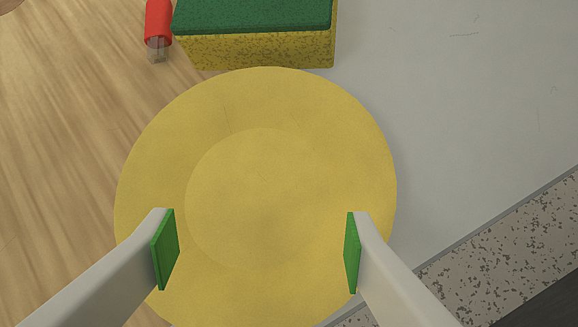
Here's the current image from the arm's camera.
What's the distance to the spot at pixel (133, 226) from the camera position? 18.4 cm
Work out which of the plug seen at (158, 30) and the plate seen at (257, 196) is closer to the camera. the plate
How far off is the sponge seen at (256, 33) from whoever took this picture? 19.9 cm
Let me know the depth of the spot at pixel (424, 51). 21.6 cm
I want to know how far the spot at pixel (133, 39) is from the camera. 25.7 cm
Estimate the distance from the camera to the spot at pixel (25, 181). 22.4 cm
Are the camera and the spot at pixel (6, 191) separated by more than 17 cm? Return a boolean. true
